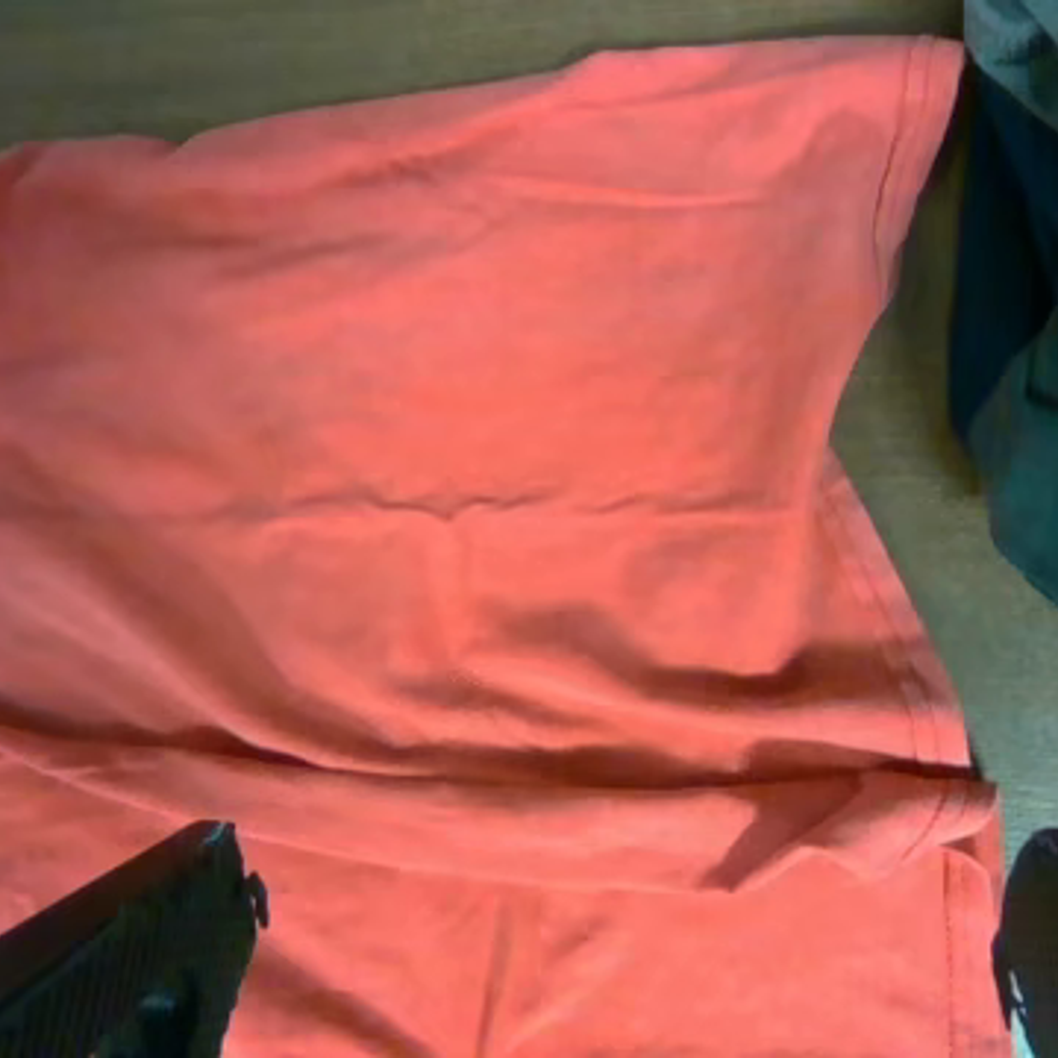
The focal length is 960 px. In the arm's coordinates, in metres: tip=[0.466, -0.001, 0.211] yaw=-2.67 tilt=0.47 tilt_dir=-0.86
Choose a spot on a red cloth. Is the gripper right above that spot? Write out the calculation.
Red cloth: at (271, 489)
Going straight down, the gripper lands at: (710, 656)
Error right in the image ≈ -0.153 m
Error up in the image ≈ 0.055 m
Image right, in the arm's axes = (cos(yaw), sin(yaw)) = (cos(-2.67), sin(-2.67)) = (-0.891, -0.454)
Image up, in the arm's axes = (-sin(yaw), cos(yaw)) = (0.454, -0.891)
Move = error right × image right + error up × image up = -0.153 × (-0.891, -0.454) + 0.055 × (0.454, -0.891) = (0.161, 0.020) m
Goal = tip + move = (0.466, -0.001) + (0.161, 0.020) = (0.627, 0.019) m
Distance to move = √(0.161² + 0.020²) = 0.162 m
Lined up (within 0.02 m)? 0.162 ≥ 0.02, so no
